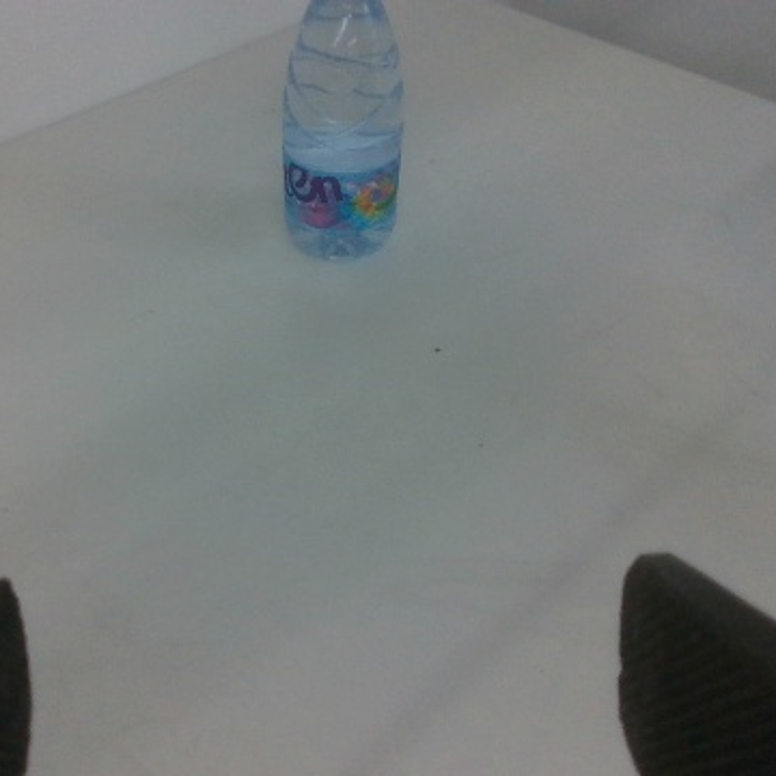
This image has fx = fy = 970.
Going by the hand-eye camera, the hand must shift toward the bottle at (341, 95) up.
Aligning the TCP with the bottle at (341, 95) requires a shift to the right.
Moving straight along its axis, the tool tip reaches the level of the bottle at (341, 95) after 421 millimeters.
